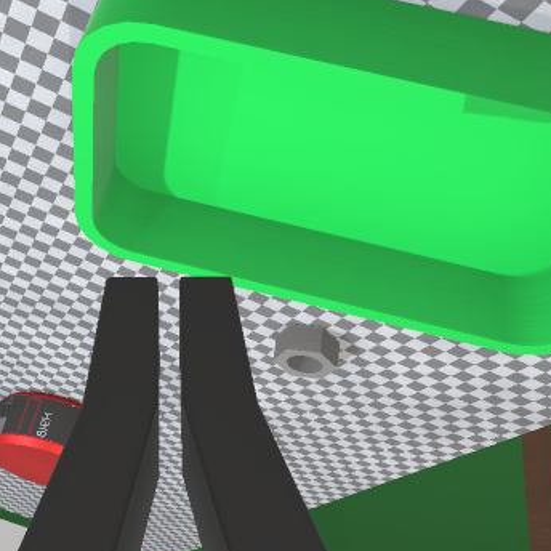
Q1. What is the forward (approach-axis) distance from the jaw tips to the tray seen at (x=378, y=164)? Use cm.
A1. 10.8

Q2. Euclidean distance, fingertips → the nut seen at (x=309, y=345)? Use cm.
A2. 22.0

Q3. Which way to the surface at (x=494, y=277) from the tool tip, left or right?
A3. right

Q4. How much does the wrist need to advance for the fingertips to be even with the can seen at (x=31, y=433)? Use cm.
A4. 16.7

Q5. how far the surface at (x=396, y=390) from gripper fingers
Use cm.
A5. 27.7

Q6. After a 20 cm push forward along its pointing axis, is the end effector still shy of the surface at (x=494, y=277)? Answer yes or no.
A6. no

